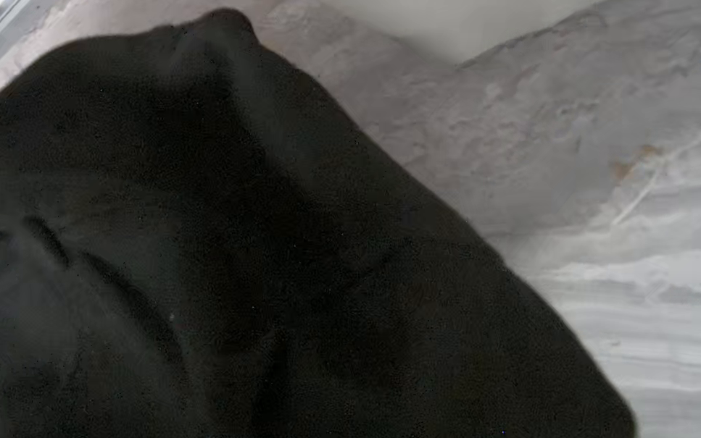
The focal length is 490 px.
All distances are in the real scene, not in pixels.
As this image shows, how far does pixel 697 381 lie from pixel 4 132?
198 millimetres

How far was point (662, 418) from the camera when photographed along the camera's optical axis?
15.5 cm

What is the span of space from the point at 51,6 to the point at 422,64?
0.733 feet

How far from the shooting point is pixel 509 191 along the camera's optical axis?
0.165 metres

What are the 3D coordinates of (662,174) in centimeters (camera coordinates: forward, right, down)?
(15.2, 7.9, -1.2)

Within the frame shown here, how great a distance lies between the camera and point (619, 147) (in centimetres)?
15.5

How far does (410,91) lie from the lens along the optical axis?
0.175 meters

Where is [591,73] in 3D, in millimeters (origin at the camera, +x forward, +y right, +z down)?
(156, 66, -39)

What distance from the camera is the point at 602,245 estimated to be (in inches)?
6.21

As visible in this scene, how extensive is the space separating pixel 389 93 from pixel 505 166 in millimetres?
44

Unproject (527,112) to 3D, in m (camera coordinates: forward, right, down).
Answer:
(0.163, 0.051, -0.031)

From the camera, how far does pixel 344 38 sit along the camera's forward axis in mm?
183

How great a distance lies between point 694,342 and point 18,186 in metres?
0.183

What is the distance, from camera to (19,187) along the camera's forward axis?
120 mm

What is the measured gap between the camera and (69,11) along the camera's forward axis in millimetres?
243

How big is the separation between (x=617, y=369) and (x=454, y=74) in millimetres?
91

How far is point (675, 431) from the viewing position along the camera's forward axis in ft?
0.507
